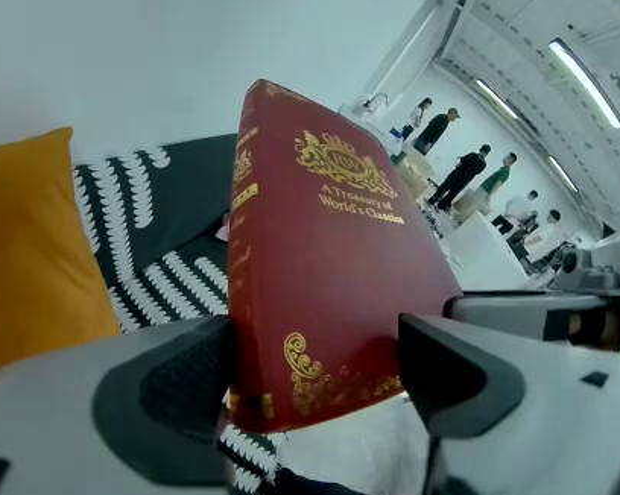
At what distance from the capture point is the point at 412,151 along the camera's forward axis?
3038 millimetres

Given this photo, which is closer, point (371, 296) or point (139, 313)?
point (371, 296)

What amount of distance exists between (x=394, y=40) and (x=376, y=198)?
5.866 ft

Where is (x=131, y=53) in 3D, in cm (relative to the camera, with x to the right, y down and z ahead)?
(-30.0, -30.2, 23.7)

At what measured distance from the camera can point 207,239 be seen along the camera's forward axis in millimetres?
721

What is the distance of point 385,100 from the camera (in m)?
1.597

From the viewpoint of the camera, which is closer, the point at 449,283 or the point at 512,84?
the point at 449,283

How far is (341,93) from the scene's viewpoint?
117.2cm

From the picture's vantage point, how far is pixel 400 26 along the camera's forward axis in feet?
3.329

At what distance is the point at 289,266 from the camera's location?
0.103 metres

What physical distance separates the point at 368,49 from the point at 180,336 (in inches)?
58.37

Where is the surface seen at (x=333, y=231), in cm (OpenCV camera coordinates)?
(1.2, -0.8, 11.8)

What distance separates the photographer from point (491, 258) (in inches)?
100.64

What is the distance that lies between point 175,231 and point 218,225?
0.642 ft

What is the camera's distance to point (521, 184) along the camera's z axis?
401.2 cm

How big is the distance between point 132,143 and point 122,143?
0.087 ft

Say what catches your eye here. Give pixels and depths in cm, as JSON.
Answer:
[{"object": "book", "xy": [325, 264], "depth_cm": 11.0}]
